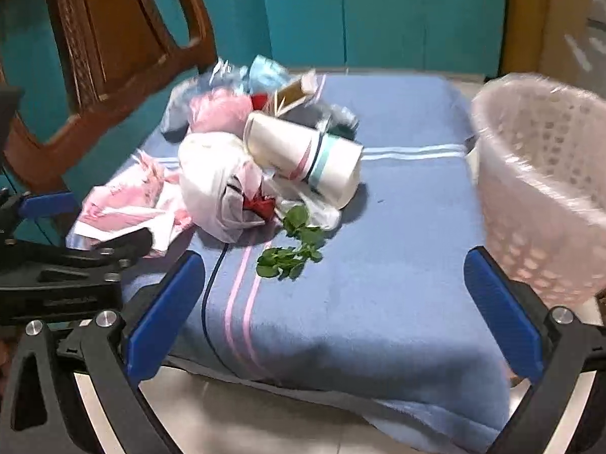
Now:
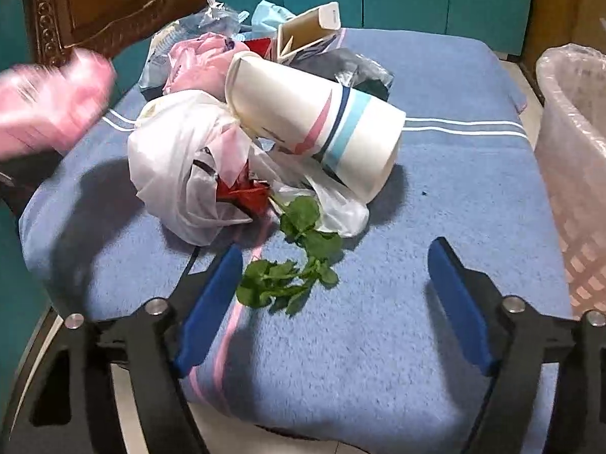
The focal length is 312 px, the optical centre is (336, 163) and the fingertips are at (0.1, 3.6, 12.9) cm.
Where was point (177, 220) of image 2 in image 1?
[215, 224]
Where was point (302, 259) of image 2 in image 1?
[298, 245]
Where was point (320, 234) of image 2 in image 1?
[309, 228]
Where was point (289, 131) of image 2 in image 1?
[285, 164]
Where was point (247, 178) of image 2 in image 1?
[261, 195]
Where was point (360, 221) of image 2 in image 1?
[335, 220]
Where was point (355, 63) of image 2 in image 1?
[329, 113]
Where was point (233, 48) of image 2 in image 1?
[237, 98]
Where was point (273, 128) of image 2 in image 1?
[275, 162]
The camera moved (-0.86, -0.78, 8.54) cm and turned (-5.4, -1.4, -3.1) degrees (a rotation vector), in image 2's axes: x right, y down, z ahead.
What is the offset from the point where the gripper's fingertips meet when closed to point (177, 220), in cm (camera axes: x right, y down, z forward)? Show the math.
Same point in image 1: (215, 224)
Lens distortion: too large to triangulate
Depth by eye ≈ 13.6 cm
Right of the camera ≈ -7.8 cm
Down from the camera ≈ 2.8 cm
Offset = (right, down, depth) - fingertips = (-7.8, 2.8, 13.6) - (0.1, 3.6, 12.9) = (-7.9, -0.8, 0.7) cm
Between the fingers? no
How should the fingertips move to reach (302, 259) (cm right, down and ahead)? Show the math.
Same point in image 1: (298, 245)
Lens distortion: small
With the camera's turn undone = (298, 245) rotated by (5.4, 1.4, 3.1) degrees = (303, 212)
Parallax in y = 212 - 259 = -47 px
Pixels from centre = 212 - 163 = 49 px
Depth = (focal length · move down - pixels from centre · move ahead) / parallax = (312 · (-0.78) - 49 · 8.54) / (-47) = (-243.36 - 418.46) / (-47) = -661.82 / (-47) = 14.1 cm
Right of the camera ≈ -1.6 cm
Down from the camera ≈ 4.5 cm
Offset = (right, down, depth) - fingertips = (-1.6, 4.5, 14.1) - (0.1, 3.6, 12.9) = (-1.7, 0.9, 1.2) cm
Between the fingers? maybe
